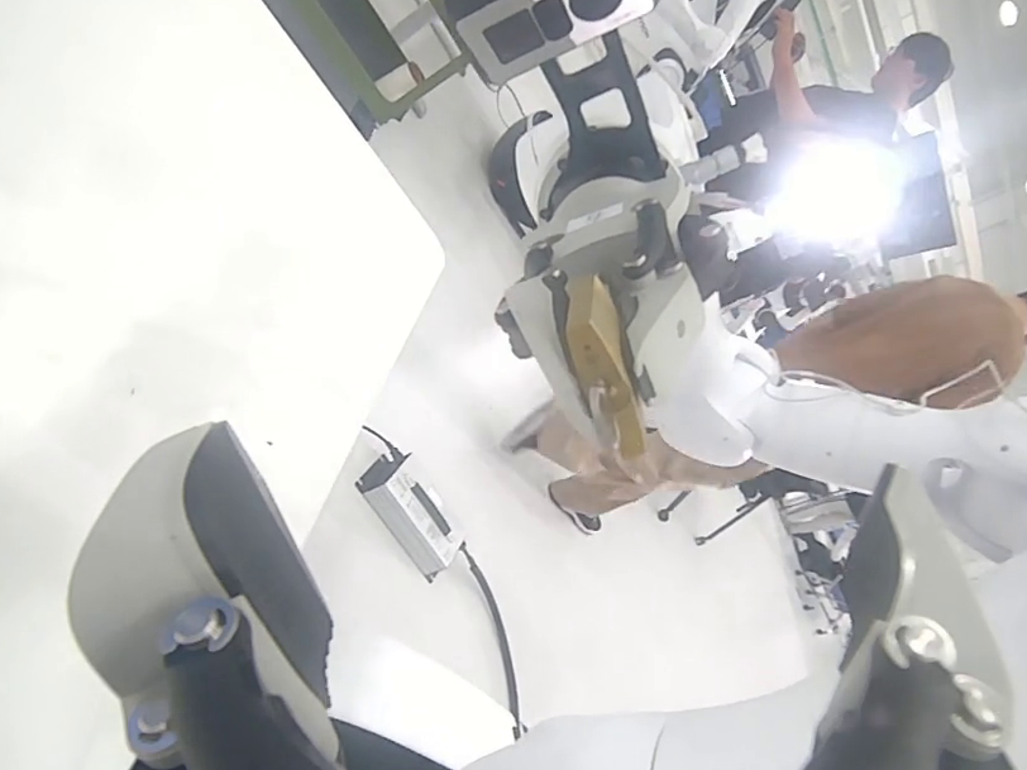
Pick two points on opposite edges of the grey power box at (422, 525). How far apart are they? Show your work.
True size ≈ 27.7 cm
Endpoints: (374, 463), (451, 563)
Apparent size = √((451 − 374)² + (563 − 463)²) = 126 px
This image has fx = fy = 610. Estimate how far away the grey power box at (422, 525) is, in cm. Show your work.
Distance from the camera = focal length × true size ÷ apparent size = 610 × 27.7 ÷ 126 = 134.1 cm
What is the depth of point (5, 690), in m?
0.234
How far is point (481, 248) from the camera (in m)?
2.288
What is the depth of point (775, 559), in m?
4.754
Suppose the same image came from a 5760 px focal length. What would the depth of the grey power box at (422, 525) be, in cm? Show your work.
Distance from the camera = focal length × true size ÷ apparent size = 5760 × 27.7 ÷ 126 = 1266.3 cm
